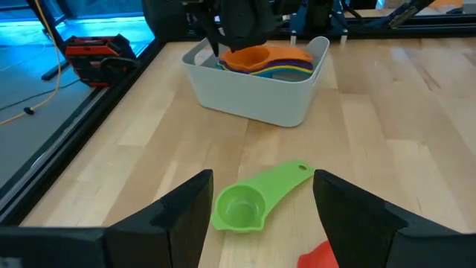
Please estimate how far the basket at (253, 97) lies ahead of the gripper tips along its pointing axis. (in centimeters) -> 23.0 centimeters in the pointing direction.
